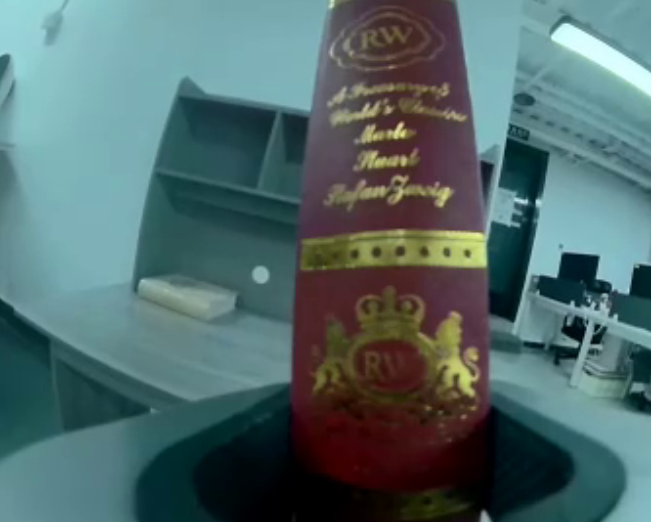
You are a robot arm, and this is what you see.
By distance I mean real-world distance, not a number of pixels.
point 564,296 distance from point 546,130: 2.0 m.
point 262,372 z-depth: 0.5 m.
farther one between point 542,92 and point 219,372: Point 542,92.
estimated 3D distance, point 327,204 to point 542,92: 3.1 m.
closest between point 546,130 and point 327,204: Point 327,204.
